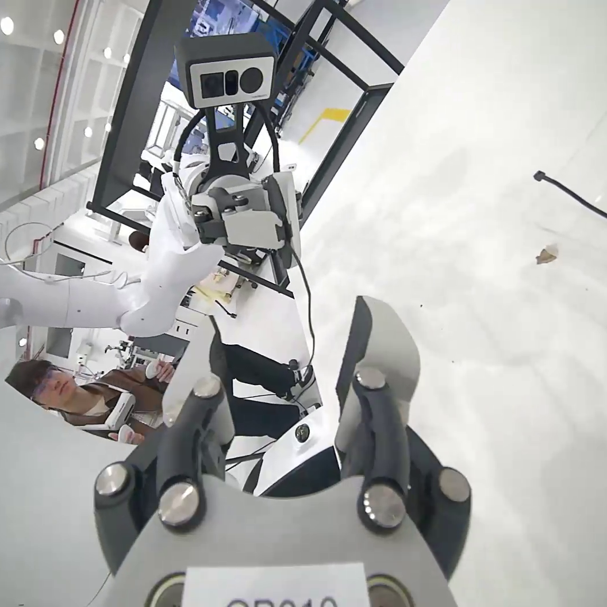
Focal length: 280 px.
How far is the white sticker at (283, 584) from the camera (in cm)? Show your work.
Physical size ≈ 3.2 cm
Endpoints: (185, 584), (366, 584)
Size in pixels = 366 − 185 = 181 px
Distance = focal length × physical size ÷ size in pixels = 280 × 3.2 ÷ 181 = 5.0 cm
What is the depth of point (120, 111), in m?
0.653
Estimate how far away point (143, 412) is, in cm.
91.8
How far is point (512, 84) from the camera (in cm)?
24.0
